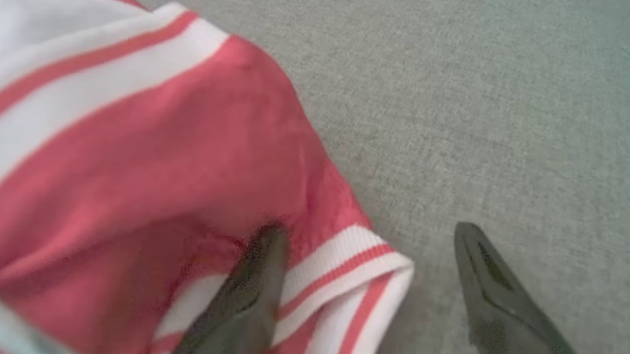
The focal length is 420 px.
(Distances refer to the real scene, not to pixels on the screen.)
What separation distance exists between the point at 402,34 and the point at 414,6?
0.089 ft

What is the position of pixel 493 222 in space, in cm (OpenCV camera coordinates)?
(4.6, 1.2, 10.4)

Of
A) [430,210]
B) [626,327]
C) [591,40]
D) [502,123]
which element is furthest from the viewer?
[591,40]

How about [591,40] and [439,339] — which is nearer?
[439,339]

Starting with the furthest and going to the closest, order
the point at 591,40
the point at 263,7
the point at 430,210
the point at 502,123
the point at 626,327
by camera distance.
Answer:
the point at 263,7, the point at 591,40, the point at 502,123, the point at 430,210, the point at 626,327

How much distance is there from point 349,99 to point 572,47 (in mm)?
93

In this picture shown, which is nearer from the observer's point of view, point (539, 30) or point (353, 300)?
point (353, 300)

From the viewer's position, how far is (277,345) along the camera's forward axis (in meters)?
0.085

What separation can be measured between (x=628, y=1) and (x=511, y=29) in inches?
2.57

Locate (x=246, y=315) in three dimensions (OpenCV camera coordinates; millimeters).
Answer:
(-12, 24, 75)

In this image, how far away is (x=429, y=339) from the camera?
0.086 m

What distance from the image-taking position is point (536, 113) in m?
0.131

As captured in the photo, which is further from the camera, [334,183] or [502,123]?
[502,123]

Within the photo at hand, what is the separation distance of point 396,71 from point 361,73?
0.013 meters

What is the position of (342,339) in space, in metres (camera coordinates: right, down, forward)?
(0.006, 0.033, 0.082)

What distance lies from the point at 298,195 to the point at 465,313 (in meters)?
0.046

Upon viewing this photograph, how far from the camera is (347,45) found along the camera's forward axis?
0.557 ft

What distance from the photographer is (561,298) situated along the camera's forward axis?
8.7 cm

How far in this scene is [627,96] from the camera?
131mm

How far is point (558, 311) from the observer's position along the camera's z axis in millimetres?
85

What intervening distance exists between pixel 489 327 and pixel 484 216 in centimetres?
3.9

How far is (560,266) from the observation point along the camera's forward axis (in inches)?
3.66

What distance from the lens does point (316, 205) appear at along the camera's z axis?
100 millimetres
